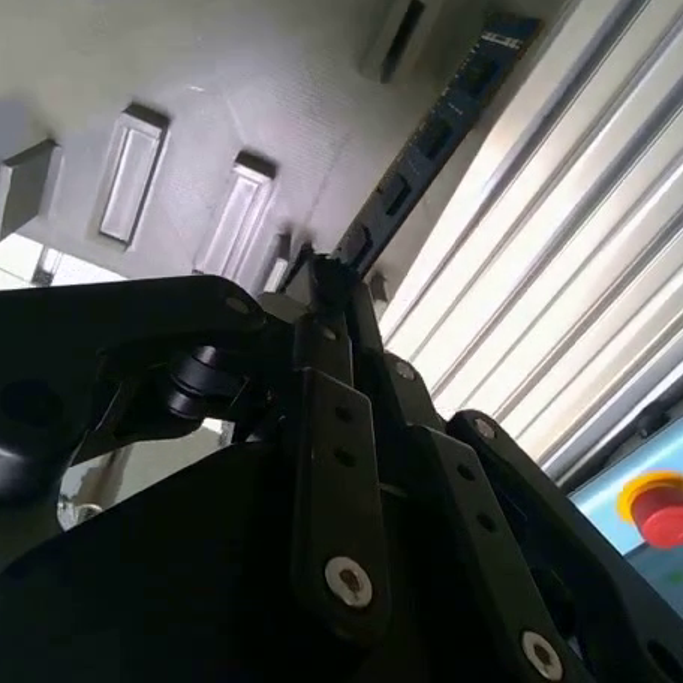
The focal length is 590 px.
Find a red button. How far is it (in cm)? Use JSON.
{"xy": [665, 517], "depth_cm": 27.9}
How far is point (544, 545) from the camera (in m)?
0.10
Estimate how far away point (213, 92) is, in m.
0.23
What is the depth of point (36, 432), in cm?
6.8
